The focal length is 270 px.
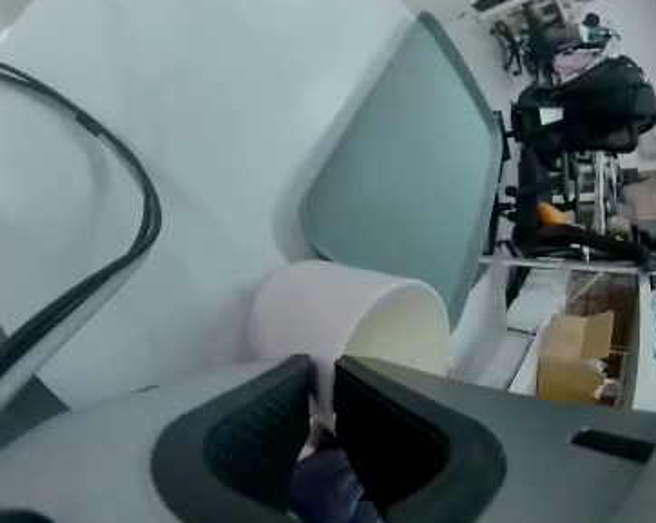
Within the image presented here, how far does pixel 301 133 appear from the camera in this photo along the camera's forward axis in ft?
0.603

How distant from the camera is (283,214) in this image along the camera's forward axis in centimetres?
18.2

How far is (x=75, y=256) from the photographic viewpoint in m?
0.113

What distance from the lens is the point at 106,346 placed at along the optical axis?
4.96 inches

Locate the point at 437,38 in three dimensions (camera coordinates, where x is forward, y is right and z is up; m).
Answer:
(0.273, 0.147, 0.284)

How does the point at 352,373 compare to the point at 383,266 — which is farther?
the point at 383,266

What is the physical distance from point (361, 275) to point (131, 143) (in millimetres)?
145

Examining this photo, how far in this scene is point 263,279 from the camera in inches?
7.01

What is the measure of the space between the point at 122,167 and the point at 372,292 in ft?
0.484

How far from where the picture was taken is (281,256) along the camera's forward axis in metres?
0.184

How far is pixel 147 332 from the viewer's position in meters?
0.139

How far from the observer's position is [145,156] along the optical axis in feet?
0.420

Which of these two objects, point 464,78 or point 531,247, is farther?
point 531,247

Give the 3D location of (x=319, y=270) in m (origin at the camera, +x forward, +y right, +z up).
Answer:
(0.152, -0.004, -0.005)

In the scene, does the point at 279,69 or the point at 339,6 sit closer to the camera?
the point at 279,69

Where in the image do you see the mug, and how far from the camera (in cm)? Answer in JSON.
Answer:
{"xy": [347, 317], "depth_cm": 12.4}

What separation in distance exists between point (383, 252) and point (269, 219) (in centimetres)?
11.0

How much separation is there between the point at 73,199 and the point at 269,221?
11.6 cm
